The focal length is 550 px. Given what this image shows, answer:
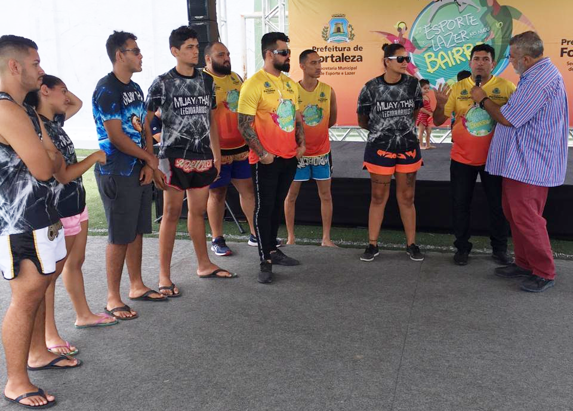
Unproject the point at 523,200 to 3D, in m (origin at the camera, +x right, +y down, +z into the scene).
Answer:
(1.51, -0.03, 3.50)

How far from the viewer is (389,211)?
490 centimetres

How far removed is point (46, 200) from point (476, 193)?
3473 millimetres

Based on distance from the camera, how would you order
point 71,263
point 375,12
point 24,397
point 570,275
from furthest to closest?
point 375,12 → point 570,275 → point 71,263 → point 24,397

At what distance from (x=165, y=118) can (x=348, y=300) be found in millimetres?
1604

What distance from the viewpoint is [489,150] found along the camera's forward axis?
3.70 m

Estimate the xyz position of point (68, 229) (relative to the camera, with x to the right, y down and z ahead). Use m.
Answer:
(-1.09, 0.12, 2.75)

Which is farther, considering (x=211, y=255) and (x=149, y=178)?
(x=211, y=255)

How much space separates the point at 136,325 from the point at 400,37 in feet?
23.6

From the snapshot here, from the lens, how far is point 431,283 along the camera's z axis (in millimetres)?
3656

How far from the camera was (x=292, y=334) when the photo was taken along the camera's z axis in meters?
2.96

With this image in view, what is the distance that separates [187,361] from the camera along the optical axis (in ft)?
8.82

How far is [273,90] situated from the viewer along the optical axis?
3.67 m

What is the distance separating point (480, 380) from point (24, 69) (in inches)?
90.5

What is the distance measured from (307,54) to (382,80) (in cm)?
61

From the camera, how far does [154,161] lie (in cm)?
316

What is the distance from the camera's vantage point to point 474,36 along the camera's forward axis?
28.0ft

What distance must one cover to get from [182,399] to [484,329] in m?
1.63

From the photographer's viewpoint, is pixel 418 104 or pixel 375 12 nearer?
pixel 418 104

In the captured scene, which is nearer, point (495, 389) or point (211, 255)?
point (495, 389)

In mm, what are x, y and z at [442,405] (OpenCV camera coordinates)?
(638, 818, 2246)

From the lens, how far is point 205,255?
3900 mm

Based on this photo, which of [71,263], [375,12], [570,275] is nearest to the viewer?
[71,263]
